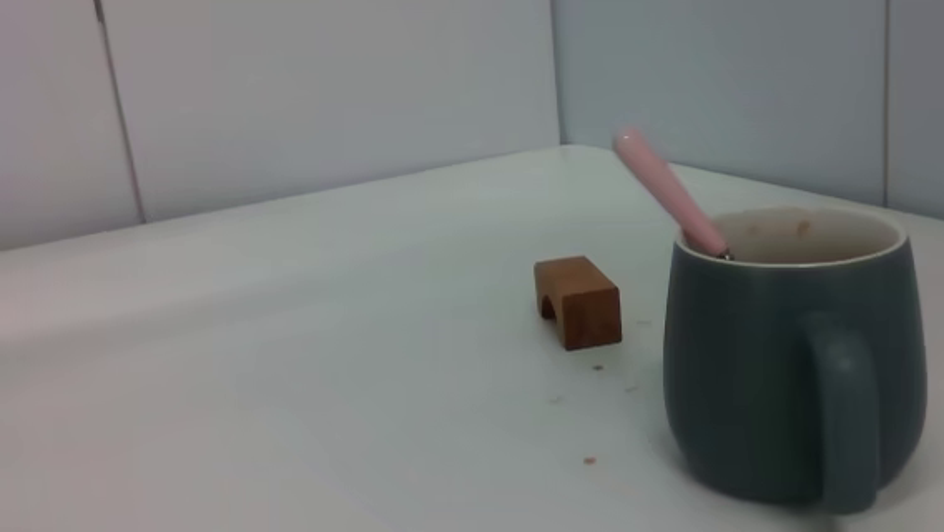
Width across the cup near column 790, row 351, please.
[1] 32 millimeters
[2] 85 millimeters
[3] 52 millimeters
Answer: 2
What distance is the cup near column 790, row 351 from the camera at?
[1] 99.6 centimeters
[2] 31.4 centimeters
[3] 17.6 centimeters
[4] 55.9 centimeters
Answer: 2
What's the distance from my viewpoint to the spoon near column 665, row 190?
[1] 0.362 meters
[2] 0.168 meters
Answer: 1
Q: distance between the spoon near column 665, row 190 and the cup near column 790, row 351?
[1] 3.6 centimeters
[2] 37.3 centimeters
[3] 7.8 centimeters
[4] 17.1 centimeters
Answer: 3
